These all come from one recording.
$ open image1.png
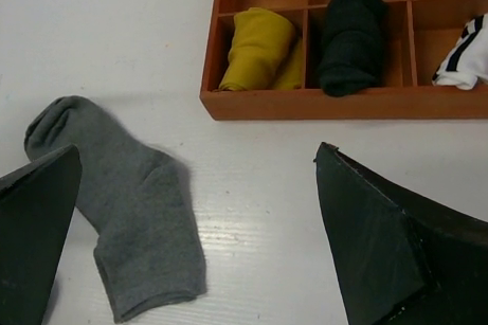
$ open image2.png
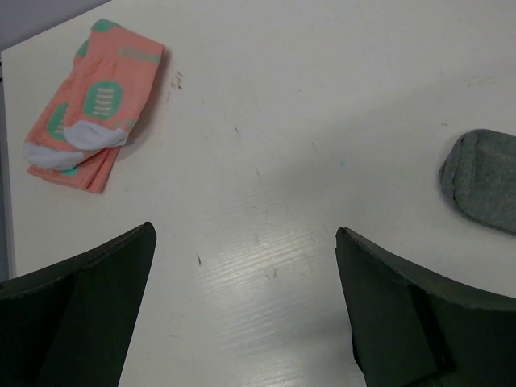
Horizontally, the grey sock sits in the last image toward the right.
